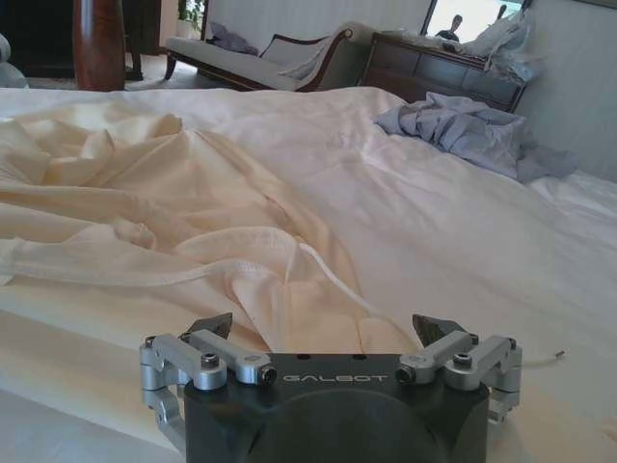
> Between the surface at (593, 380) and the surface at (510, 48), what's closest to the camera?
The surface at (593, 380)
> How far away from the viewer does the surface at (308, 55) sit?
3.1 m
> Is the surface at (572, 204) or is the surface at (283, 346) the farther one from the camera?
The surface at (572, 204)
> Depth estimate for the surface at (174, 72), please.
3.9 m
